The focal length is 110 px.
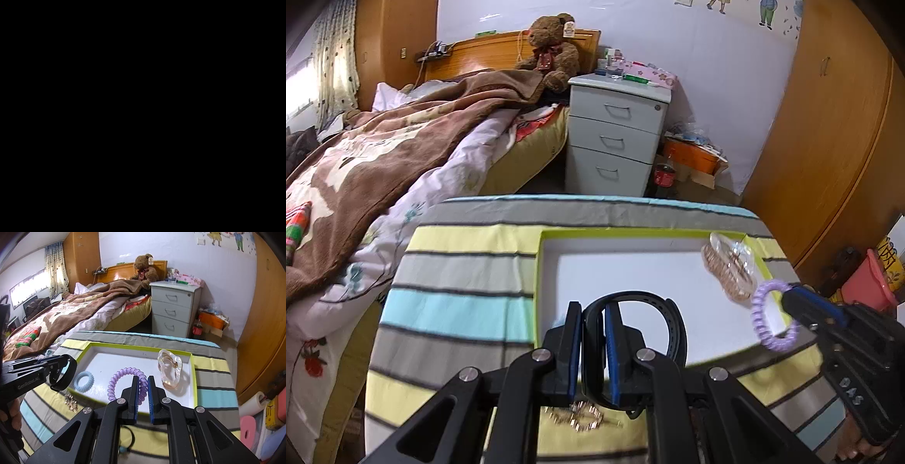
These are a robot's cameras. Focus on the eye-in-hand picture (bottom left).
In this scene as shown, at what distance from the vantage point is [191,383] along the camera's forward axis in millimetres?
210

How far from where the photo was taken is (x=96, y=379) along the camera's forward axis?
9.32 inches

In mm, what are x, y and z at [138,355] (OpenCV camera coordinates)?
(-11, 10, 285)

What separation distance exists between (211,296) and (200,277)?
0.252 meters

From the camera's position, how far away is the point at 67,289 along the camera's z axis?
1.833 meters

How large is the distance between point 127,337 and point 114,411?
30.6 centimetres

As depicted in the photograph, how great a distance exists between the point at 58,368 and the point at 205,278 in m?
1.374

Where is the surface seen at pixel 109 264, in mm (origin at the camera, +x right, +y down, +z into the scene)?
(-592, -1616, 1473)

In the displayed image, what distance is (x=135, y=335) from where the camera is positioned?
362mm

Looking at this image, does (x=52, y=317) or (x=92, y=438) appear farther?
(x=52, y=317)

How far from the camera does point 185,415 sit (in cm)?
6.0

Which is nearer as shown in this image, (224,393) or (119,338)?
(224,393)

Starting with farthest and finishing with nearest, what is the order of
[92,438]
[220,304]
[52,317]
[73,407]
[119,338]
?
[220,304] > [52,317] > [119,338] > [73,407] > [92,438]

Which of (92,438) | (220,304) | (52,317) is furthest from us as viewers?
(220,304)

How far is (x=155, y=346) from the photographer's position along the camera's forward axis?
1.049ft

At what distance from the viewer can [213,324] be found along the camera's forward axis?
907 mm

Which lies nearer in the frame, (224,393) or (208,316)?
(224,393)

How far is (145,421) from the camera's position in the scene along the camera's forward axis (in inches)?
6.68

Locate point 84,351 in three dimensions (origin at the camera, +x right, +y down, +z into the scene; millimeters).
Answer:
(-158, -1, 272)

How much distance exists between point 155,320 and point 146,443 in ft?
3.441

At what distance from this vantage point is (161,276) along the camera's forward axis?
3.427 ft

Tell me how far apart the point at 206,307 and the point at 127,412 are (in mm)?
1293

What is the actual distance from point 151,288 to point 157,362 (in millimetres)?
838
